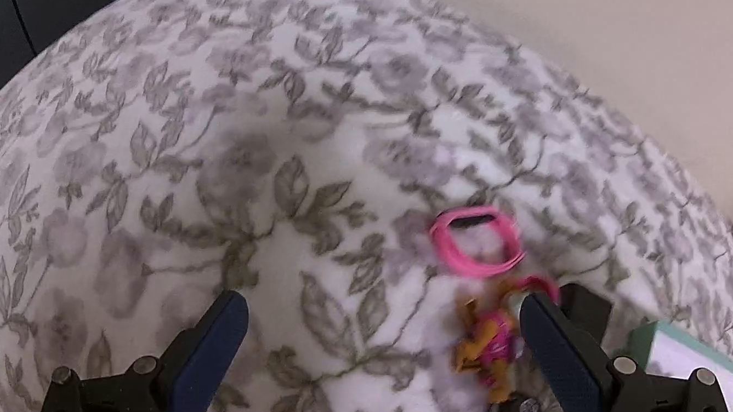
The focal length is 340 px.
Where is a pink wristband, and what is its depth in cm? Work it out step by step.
Position in the image: (464, 217)
Edge pixels: (464, 207), (489, 276)
Apparent size = sqrt((489 - 464)^2 + (276 - 207)^2) = 73 px
Real size ≈ 4.9 cm
Distance from the camera = focal length * real size / apparent size = 340 * 4.9 / 73 = 22.8 cm
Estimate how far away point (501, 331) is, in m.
0.176
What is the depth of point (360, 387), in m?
0.171
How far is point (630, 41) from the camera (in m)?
0.310
